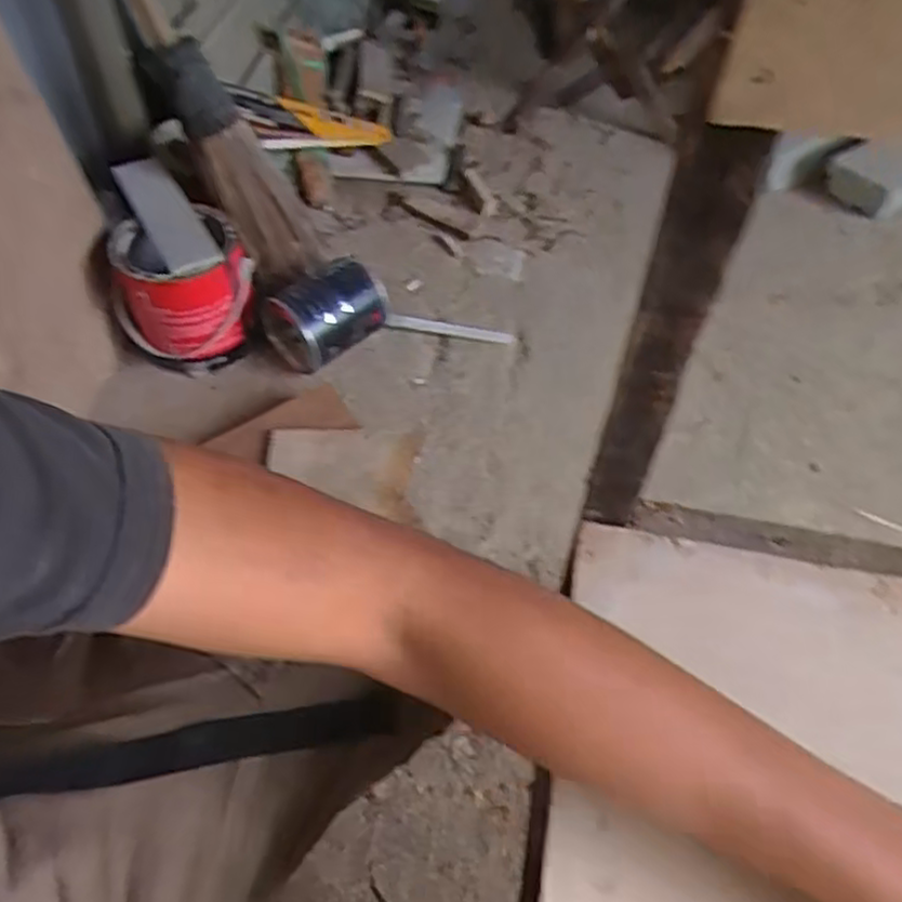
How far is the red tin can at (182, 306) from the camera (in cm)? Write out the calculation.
Edge pixels: (199, 210), (199, 375)
Physical span ~ 20.9 cm
Span in pixels = 375 - 210 = 165 px
Focal length ~ 770 px
Distance from the camera = focal length * physical span / span in pixels = 770 * 20.9 / 165 = 97.5 cm
